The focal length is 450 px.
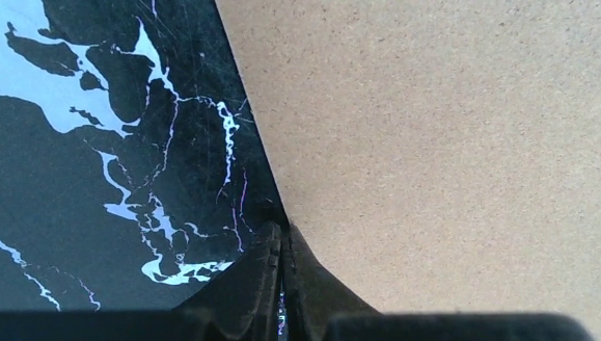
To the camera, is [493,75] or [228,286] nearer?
[228,286]

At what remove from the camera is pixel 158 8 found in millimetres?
97

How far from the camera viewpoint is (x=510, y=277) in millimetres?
189

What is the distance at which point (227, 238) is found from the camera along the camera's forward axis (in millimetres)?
147

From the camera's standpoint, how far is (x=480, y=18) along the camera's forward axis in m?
0.11

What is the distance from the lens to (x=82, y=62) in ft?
0.33

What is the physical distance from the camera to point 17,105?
10.3 centimetres

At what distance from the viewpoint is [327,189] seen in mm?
141

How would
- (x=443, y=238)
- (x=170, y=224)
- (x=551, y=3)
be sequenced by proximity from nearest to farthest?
1. (x=551, y=3)
2. (x=170, y=224)
3. (x=443, y=238)

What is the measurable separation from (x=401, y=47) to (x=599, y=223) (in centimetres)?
12.1

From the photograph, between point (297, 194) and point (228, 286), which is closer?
point (228, 286)

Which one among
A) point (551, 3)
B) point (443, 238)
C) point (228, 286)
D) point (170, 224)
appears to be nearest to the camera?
point (228, 286)

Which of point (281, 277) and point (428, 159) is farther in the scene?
point (428, 159)

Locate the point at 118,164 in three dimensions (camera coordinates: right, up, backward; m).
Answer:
(-0.049, 0.002, -0.119)

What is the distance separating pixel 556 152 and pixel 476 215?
0.03 metres

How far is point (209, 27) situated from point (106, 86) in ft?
0.09

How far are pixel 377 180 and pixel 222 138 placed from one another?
5.1 cm

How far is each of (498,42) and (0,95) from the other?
0.404ft

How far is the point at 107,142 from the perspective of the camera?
4.50 inches

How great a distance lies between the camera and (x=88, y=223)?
129 millimetres

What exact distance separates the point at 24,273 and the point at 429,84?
0.13m

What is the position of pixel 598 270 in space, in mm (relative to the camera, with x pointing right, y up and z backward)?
(131, -44, -198)

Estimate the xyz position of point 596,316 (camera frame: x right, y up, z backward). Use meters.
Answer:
(0.147, -0.073, -0.225)
